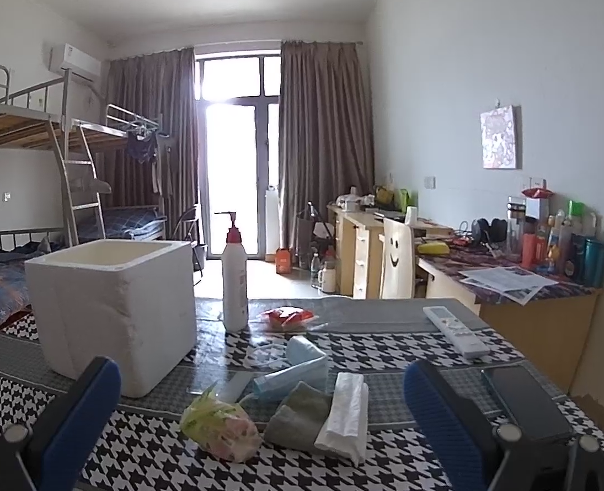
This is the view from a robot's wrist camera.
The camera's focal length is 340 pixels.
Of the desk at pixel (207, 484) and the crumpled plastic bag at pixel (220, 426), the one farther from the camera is the crumpled plastic bag.
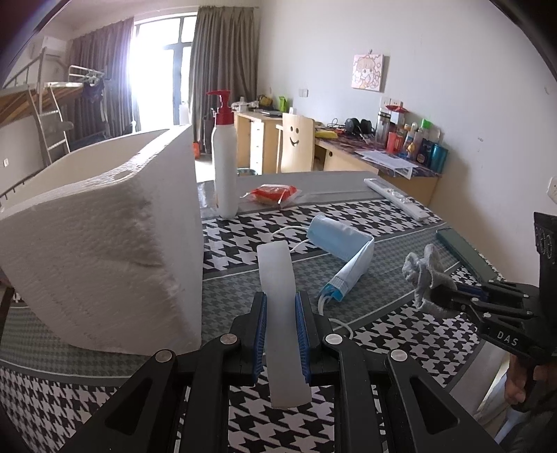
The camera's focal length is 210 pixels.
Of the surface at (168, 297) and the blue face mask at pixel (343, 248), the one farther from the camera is the blue face mask at pixel (343, 248).
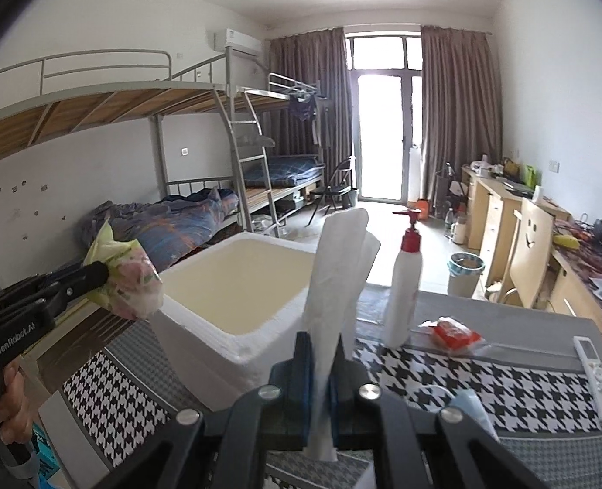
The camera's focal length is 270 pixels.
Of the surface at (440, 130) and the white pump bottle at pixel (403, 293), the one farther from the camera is the surface at (440, 130).
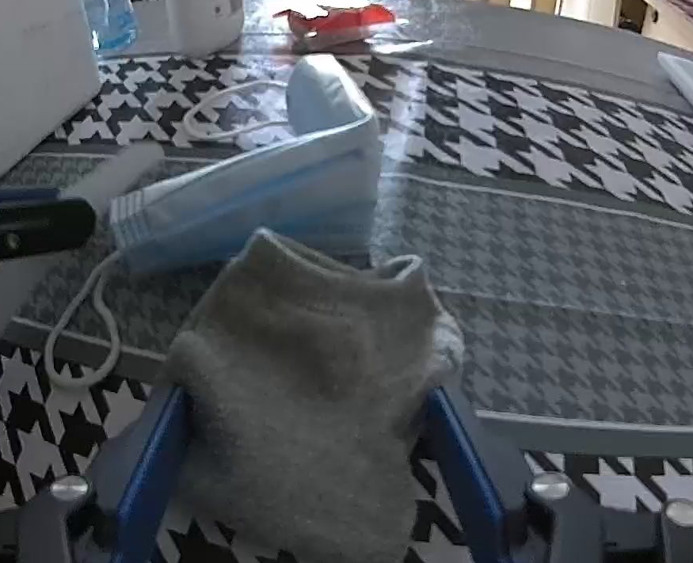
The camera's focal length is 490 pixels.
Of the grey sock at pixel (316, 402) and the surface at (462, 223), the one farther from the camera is the surface at (462, 223).
